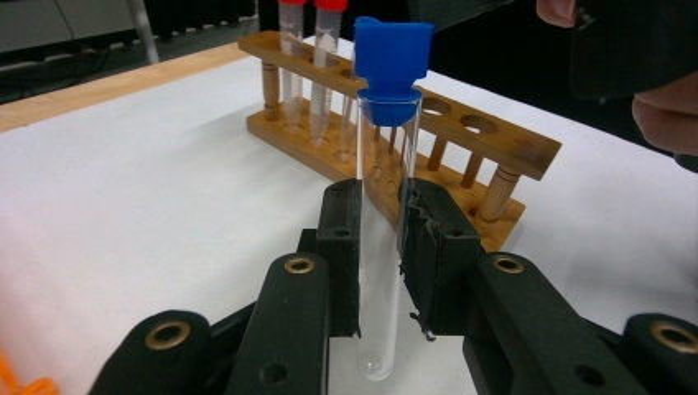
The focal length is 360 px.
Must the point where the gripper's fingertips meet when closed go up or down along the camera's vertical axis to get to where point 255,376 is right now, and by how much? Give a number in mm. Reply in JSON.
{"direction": "down", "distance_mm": 16}

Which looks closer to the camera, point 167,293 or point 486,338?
point 486,338

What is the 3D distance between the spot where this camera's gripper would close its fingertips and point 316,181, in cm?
18.2

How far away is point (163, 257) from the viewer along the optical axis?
0.22m

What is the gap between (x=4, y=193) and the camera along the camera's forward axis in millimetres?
249

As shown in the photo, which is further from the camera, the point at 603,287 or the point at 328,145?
the point at 328,145

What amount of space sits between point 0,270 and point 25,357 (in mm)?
65

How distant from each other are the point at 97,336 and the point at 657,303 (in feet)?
1.10

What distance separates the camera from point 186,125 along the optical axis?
33.2 cm

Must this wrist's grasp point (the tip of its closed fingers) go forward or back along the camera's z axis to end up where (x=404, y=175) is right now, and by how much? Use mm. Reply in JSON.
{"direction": "back", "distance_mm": 39}

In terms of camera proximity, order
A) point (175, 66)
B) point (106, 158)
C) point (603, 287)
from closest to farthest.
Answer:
point (603, 287) < point (106, 158) < point (175, 66)

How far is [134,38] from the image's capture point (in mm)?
1914

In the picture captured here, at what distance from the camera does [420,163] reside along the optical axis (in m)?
0.30

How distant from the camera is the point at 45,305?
0.19m

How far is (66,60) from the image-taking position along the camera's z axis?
5.708 feet

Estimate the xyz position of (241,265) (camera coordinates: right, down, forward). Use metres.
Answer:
(-0.067, 0.042, 0.223)

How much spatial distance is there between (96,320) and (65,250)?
60mm

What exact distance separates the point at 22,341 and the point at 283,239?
0.467 feet

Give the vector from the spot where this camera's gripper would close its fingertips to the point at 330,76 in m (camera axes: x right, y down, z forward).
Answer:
(-0.023, -0.090, 0.129)

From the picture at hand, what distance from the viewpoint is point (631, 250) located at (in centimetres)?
26.7

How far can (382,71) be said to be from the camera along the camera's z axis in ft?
0.21

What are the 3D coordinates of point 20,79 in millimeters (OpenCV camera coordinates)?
(-1445, -521, 1563)

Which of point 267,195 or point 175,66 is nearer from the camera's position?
point 267,195

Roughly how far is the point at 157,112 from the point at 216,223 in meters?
0.17

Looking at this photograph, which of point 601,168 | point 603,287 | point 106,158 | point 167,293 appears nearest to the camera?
point 167,293

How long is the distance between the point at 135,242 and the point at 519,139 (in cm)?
24.4

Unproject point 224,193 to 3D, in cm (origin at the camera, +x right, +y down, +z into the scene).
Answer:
(-9.4, -0.4, 27.0)
